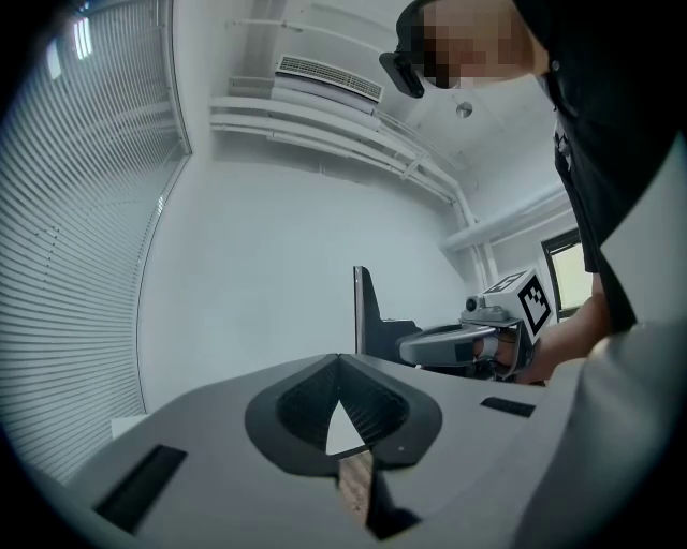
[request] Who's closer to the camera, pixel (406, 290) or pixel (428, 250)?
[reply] pixel (406, 290)
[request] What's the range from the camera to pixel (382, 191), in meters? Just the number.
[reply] 1.81
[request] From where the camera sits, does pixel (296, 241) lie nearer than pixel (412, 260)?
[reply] Yes
